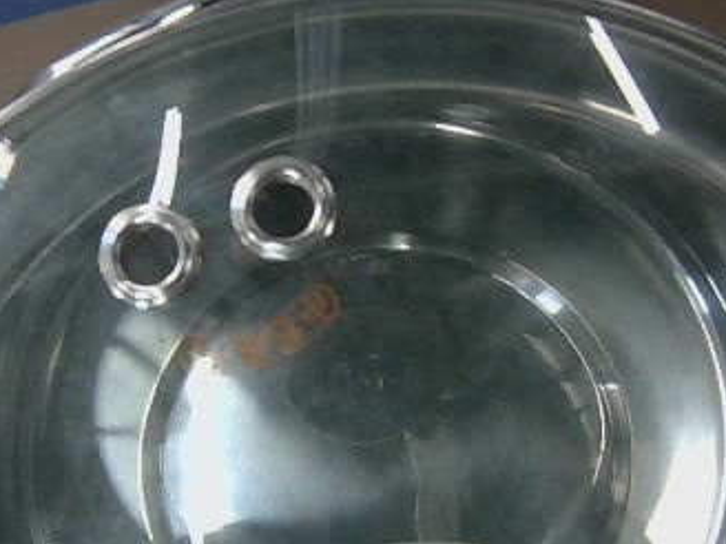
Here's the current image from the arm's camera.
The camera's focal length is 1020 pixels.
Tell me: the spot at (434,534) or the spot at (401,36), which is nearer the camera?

The spot at (401,36)

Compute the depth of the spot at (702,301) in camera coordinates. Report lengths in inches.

About 9.5in

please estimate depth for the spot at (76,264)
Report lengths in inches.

About 8.8in

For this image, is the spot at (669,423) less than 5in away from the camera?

No

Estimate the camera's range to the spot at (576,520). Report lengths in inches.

About 10.7in

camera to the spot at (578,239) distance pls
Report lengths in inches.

About 9.7in

